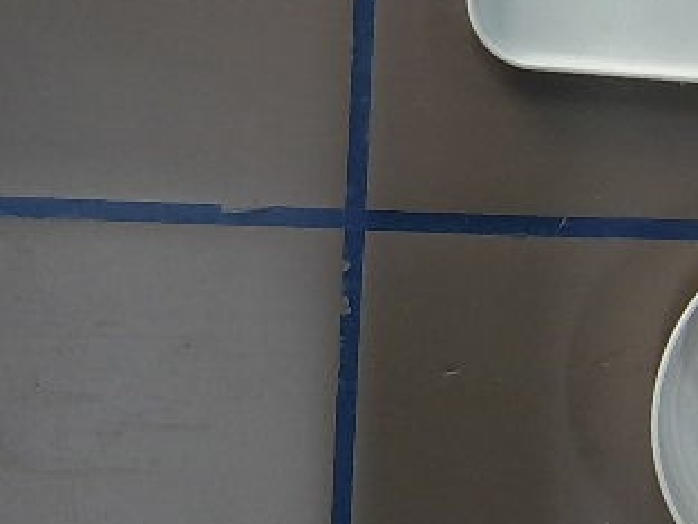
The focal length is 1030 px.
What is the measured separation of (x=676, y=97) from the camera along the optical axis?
19.57 inches

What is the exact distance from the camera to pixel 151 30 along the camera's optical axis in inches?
19.04

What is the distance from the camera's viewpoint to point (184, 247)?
0.498 m

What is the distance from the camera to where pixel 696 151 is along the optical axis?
50.1 centimetres

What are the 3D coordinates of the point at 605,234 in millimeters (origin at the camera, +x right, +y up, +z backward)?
(124, 14, -505)

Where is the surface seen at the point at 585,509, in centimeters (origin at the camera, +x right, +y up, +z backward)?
(11.7, -12.3, -52.3)

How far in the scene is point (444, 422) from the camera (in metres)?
0.514

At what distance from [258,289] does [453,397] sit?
0.109 m

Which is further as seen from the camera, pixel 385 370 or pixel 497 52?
pixel 385 370

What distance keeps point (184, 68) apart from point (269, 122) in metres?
0.048

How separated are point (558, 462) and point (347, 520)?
10.8 cm

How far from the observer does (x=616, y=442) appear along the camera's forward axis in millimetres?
519

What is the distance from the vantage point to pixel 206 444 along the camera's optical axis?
51.1 centimetres

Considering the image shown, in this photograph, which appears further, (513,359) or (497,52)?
(513,359)

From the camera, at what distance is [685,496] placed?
1.655ft

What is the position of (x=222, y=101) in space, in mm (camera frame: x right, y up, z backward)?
(-60, 76, -489)

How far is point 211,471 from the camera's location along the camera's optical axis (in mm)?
513

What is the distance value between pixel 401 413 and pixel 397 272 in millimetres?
70

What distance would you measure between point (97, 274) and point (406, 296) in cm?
15.0

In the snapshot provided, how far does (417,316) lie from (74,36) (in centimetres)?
21.1
